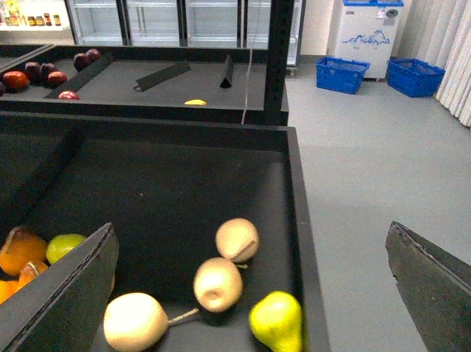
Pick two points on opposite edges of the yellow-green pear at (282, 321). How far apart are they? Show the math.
Physical span: about 7.3 cm
Edges: (249, 321), (302, 321)
Span in pixels = 302 - 249 = 53 px
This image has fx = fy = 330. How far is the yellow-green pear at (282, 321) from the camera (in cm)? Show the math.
Depth = focal length * physical span / span in pixels = 330 * 7.3 / 53 = 45.5 cm
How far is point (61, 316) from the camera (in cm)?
7.2
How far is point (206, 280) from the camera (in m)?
0.50
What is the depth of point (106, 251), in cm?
9.2
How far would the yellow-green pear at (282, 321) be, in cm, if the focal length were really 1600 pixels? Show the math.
Depth = focal length * physical span / span in pixels = 1600 * 7.3 / 53 = 220.4 cm
